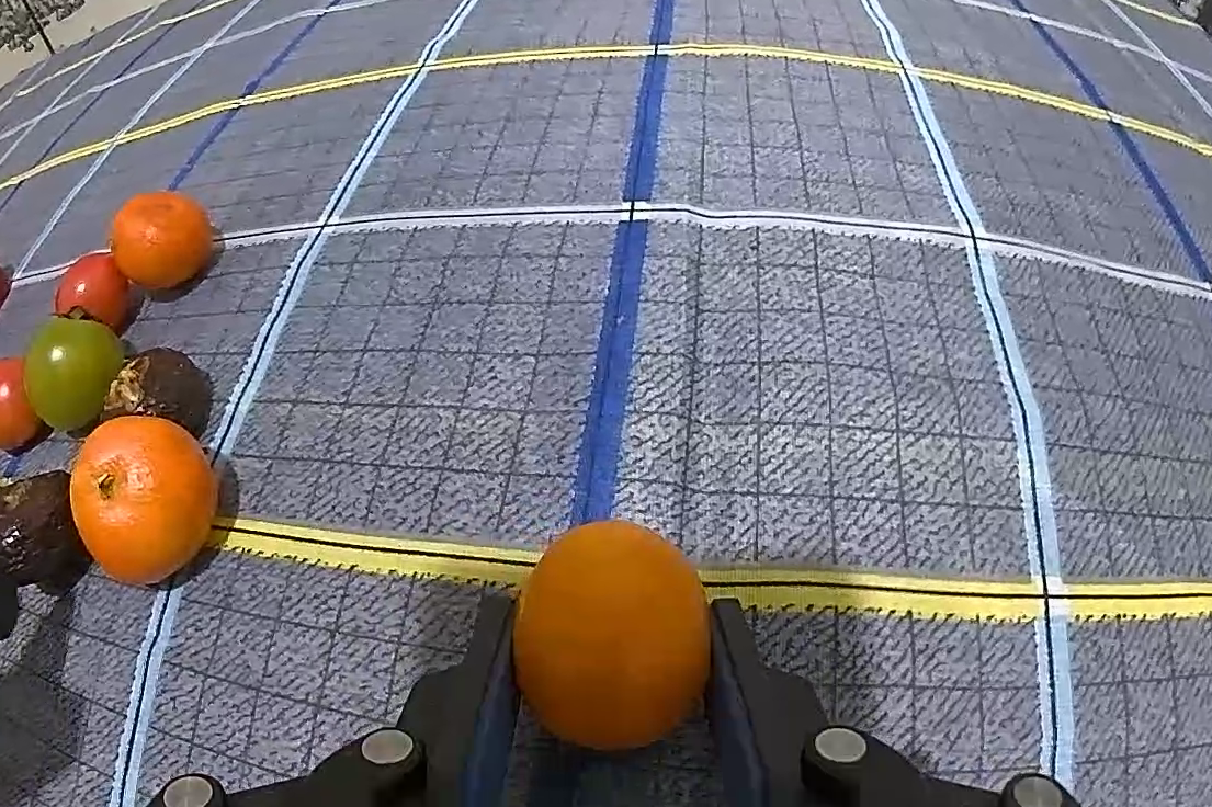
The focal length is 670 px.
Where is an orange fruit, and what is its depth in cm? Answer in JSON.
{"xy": [611, 634], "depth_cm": 9.8}
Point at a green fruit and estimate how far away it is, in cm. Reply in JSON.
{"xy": [75, 357], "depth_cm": 15.4}
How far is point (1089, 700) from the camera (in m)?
0.109
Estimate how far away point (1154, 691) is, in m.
0.106
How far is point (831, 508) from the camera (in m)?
0.138
